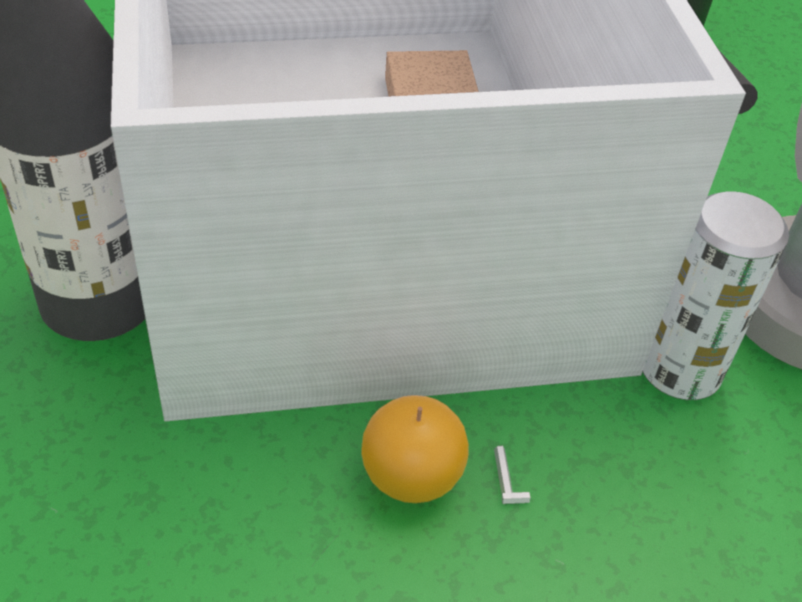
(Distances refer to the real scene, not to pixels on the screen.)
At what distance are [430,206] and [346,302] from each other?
0.08 m

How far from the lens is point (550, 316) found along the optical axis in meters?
0.61

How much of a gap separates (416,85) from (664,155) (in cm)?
32.5

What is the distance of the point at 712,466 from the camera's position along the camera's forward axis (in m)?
0.62

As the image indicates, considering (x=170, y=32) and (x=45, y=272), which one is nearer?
(x=45, y=272)

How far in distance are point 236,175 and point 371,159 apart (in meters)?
0.07

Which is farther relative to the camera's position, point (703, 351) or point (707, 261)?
point (703, 351)

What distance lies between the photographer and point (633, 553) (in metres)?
0.58

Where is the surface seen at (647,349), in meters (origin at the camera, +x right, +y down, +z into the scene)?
(0.154, 0.031, 0.646)

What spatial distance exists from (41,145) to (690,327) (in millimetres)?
375

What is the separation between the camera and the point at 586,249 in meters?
0.57

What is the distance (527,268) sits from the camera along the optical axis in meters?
0.57

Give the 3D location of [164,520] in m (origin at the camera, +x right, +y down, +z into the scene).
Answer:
(-0.131, 0.121, 0.574)

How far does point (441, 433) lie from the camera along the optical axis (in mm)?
560

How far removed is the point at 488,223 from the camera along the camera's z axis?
0.54 m

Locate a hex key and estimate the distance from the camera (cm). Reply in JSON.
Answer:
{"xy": [506, 480], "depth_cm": 59.8}

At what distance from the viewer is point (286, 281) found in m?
0.55

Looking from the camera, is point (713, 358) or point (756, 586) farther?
point (713, 358)
